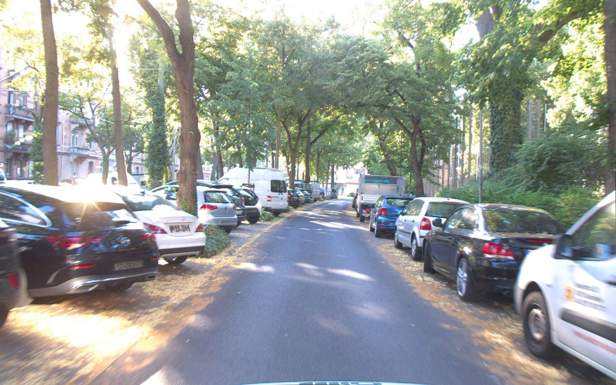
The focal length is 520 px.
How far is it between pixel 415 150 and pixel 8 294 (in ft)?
105

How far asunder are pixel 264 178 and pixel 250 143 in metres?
3.52

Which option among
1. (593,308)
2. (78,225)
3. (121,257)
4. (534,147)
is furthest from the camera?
(534,147)

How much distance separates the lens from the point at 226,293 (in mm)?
7871

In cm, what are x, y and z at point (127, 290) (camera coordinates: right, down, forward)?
(-262, 136, 732)

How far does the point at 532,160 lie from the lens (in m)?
15.9

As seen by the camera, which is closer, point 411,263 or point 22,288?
point 22,288

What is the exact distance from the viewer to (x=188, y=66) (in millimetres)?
12425

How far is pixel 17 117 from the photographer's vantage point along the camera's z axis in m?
55.2

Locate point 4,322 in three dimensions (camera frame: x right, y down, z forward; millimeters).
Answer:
(-3050, 1253, 5129)

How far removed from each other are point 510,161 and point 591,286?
59.4ft

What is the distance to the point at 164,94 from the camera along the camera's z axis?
2650 centimetres

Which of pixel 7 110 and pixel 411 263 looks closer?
pixel 411 263

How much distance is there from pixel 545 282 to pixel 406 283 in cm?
400

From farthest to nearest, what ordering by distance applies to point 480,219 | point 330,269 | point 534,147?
point 534,147 > point 330,269 > point 480,219

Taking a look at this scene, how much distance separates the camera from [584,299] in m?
4.34

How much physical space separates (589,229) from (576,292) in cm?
53

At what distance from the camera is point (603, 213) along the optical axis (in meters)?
4.31

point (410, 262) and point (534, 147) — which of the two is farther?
point (534, 147)

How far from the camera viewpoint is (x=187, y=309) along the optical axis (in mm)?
6788

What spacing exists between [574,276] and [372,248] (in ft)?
32.5

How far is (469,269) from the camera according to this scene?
7.77 m

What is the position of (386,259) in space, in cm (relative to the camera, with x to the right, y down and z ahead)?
(171, 155, 1209)
